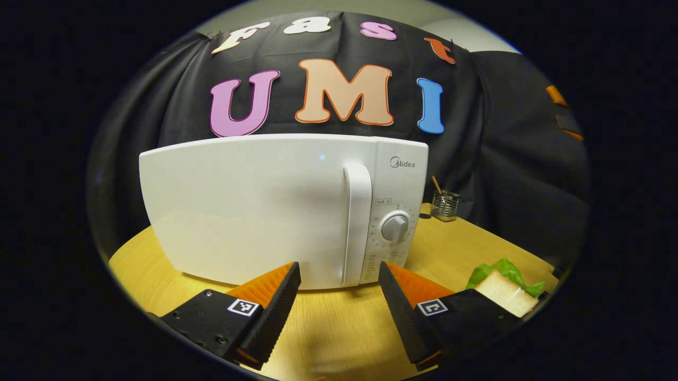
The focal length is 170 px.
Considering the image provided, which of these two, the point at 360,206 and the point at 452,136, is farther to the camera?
the point at 452,136

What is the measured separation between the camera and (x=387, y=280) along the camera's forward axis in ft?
0.386

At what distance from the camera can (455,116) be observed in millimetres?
554

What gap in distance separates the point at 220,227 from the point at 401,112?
645 mm

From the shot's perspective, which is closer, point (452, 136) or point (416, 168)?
point (416, 168)

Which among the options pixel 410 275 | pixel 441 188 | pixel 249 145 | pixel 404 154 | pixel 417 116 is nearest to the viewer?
pixel 410 275

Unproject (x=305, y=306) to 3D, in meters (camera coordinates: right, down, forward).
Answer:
(-0.046, 0.182, 0.186)

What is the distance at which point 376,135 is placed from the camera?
54.0 centimetres

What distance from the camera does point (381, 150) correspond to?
164mm

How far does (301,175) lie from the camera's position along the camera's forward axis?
158 millimetres

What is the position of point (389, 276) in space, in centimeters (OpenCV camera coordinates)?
(4.1, 7.5, 11.5)

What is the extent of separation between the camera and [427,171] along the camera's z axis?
0.631 meters

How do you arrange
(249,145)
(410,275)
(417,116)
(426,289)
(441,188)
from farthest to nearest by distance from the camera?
1. (441,188)
2. (417,116)
3. (249,145)
4. (410,275)
5. (426,289)

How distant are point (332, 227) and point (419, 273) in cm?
22.1

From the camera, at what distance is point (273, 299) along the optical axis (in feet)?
0.265

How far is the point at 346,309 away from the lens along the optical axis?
0.603 ft

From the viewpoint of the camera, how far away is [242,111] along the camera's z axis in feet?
1.524

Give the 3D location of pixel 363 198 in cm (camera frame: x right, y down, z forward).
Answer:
(2.3, 0.5, 15.4)

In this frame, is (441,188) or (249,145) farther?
(441,188)

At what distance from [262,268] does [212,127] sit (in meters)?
0.628

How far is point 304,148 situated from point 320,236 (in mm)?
105

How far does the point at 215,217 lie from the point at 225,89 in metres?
0.629

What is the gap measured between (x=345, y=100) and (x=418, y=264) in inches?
21.98
